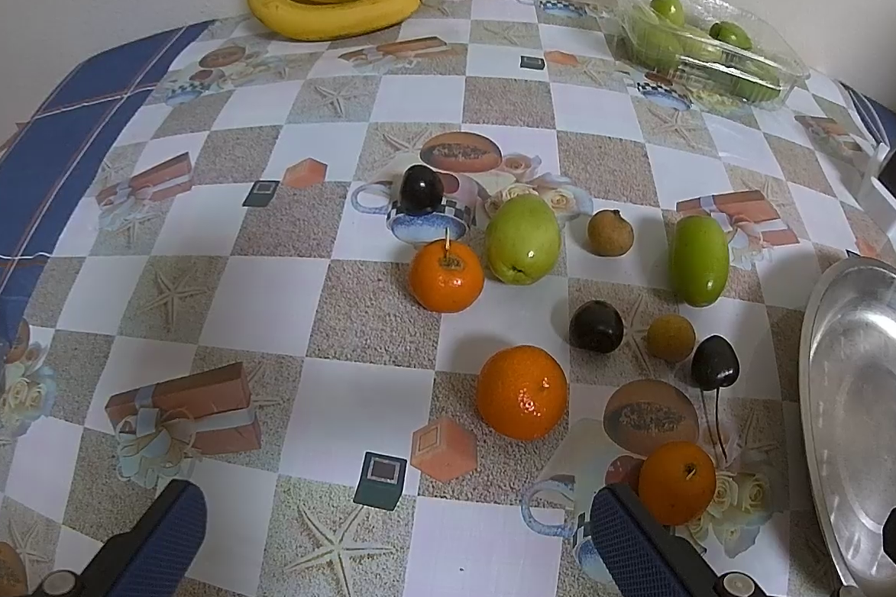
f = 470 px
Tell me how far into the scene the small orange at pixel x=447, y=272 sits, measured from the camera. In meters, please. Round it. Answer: about 0.21 m
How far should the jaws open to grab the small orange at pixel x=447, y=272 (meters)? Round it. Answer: about 0.04 m
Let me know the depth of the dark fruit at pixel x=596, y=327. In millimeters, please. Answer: about 204 mm
